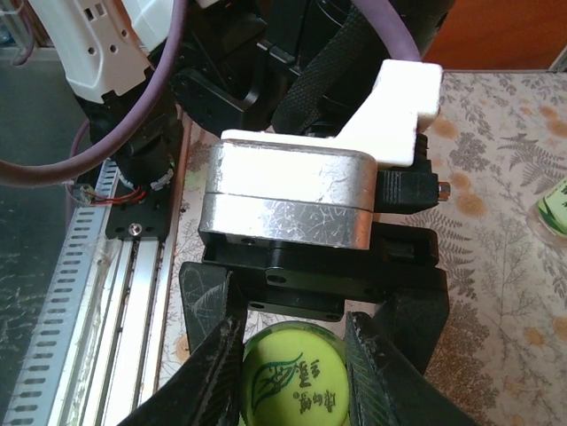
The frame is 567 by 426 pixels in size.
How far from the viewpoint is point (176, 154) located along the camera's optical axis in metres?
0.47

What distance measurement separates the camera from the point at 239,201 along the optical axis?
0.264ft

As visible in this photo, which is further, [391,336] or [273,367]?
[391,336]

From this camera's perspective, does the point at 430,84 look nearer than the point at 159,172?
Yes

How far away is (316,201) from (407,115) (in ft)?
0.12

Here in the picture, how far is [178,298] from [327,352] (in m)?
0.33

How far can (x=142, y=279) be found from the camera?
0.38 m

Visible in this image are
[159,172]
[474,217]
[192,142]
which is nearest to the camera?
[159,172]

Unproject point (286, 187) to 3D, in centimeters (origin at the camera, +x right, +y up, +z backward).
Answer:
(0.0, 0.7, -8.0)

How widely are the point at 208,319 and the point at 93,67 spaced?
0.875ft

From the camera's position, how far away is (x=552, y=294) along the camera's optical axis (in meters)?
0.40

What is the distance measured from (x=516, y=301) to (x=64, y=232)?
533 millimetres

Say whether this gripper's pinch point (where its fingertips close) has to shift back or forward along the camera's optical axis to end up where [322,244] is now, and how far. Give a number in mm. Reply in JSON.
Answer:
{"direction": "back", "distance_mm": 17}

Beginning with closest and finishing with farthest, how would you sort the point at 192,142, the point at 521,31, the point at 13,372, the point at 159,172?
the point at 13,372 → the point at 159,172 → the point at 192,142 → the point at 521,31

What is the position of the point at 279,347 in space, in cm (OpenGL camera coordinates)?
(-0.1, -3.3, -8.6)

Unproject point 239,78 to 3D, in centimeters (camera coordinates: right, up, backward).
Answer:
(-2.6, 7.8, -19.4)

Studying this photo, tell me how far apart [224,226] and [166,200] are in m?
0.37

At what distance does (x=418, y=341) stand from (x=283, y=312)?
2.92 inches

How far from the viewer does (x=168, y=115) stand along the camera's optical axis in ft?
1.19

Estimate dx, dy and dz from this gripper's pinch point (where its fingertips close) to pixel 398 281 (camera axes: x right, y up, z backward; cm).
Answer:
(4.1, 0.7, -3.6)

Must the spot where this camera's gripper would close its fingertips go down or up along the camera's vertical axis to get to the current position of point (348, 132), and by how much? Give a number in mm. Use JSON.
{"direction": "up", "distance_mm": 54}

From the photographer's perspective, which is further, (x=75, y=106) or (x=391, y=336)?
(x=75, y=106)

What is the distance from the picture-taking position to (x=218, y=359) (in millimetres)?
68

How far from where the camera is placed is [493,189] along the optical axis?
481 mm

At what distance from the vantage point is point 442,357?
35.3 centimetres

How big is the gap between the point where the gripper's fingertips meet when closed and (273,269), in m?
0.04

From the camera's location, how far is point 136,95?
322mm
